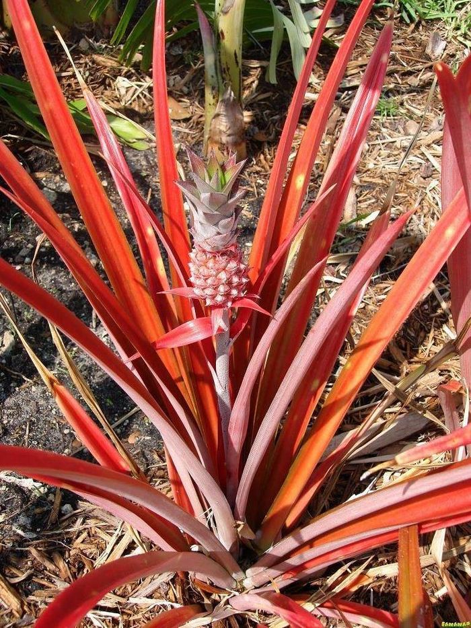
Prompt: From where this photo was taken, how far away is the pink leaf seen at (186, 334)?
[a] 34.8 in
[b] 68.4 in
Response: [a]

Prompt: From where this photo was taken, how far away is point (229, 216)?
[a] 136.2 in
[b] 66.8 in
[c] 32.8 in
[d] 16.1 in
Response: [c]

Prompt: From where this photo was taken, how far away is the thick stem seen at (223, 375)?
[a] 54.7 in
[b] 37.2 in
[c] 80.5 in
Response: [b]

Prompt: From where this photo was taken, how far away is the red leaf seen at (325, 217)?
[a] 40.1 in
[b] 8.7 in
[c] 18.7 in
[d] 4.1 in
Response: [a]

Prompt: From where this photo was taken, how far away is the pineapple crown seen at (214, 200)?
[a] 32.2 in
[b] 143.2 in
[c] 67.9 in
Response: [a]

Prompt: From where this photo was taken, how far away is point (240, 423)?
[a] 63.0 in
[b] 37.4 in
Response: [b]

